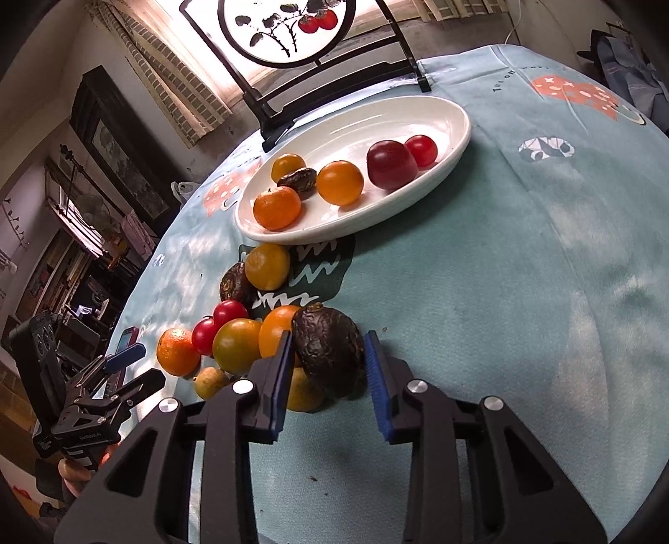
What is the distance between the camera and the spot at pixel [389, 372]?
A: 13.8 cm
B: 8.4 cm

B

How much is the distance from the spot at pixel [227, 312] to the dark wrinkled fruit at [328, 352]?
A: 11.2 cm
B: 5.2 cm
C: 2.4 cm
D: 1.1 cm

A

Relative to the camera, is the white oval dish at [418, 121] nearer than the dark wrinkled fruit at [328, 352]?
A: No
B: Yes

A

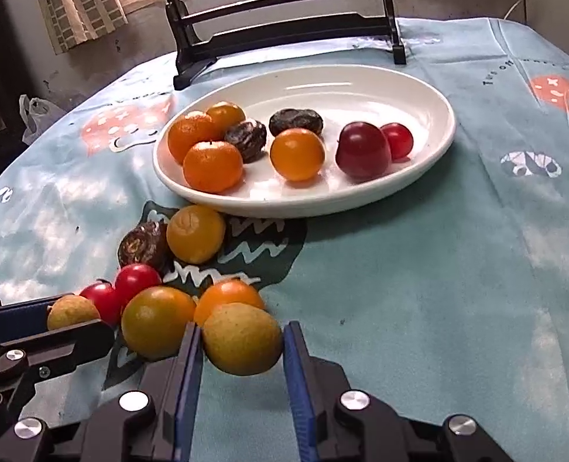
What is the distance between the camera and the spot at pixel [304, 437]?
A: 7.3 cm
B: 11.6 cm

A

How much is the distance from the spot at pixel [304, 437] to the spot at pixel [499, 413]?
A: 5.1 cm
B: 22.2 cm
C: 10.6 cm

C

Relative to the camera, is the similar yellow fruit at [243, 339] nearer than the spot at pixel [204, 76]?
A: Yes
B: No

A

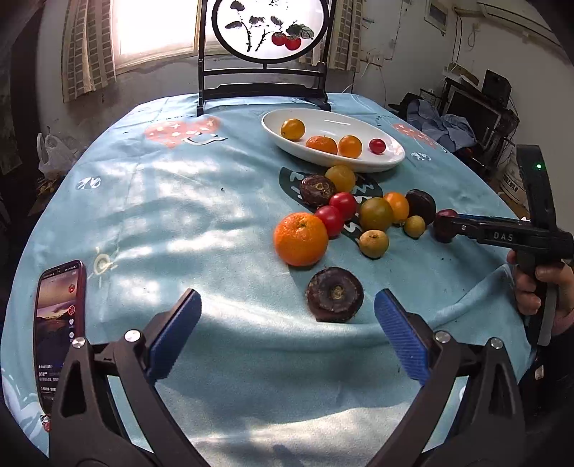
What is the distance between the camera and the dark wrinkled fruit at [335, 295]?
A: 8.1 cm
B: 15.3 cm

B

How much is the distance from the spot at pixel [451, 275] to the dark wrinkled fruit at [335, 295]?
A: 8.2 cm
B: 2.4 cm
C: 15.1 cm
D: 4.4 cm

C

Relative to the camera, is the spot at pixel [112, 317] nearer than the spot at pixel [234, 145]?
A: Yes
B: No

A

